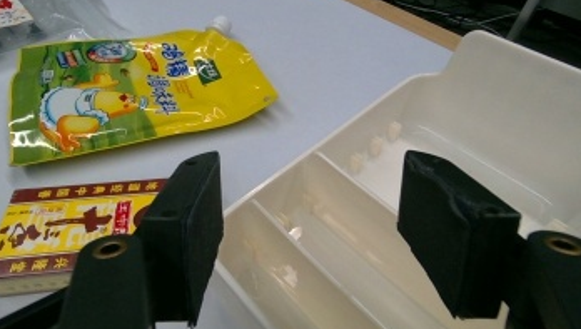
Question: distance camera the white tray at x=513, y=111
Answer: 9.8in from the camera.

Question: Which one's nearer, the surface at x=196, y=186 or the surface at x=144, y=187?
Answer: The surface at x=196, y=186 is closer.

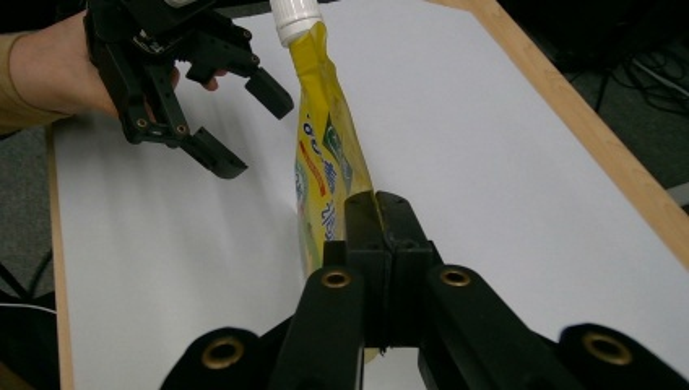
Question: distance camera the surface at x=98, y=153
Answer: 12.5in from the camera.

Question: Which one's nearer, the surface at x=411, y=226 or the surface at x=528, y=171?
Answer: The surface at x=411, y=226 is closer.

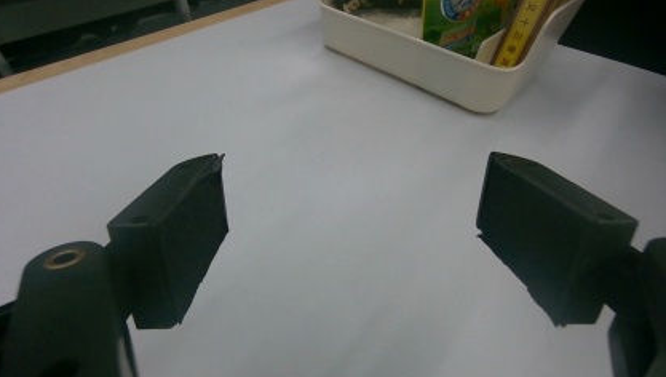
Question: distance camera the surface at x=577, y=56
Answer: 16.3in from the camera.

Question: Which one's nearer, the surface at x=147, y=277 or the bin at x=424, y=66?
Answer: The surface at x=147, y=277 is closer.

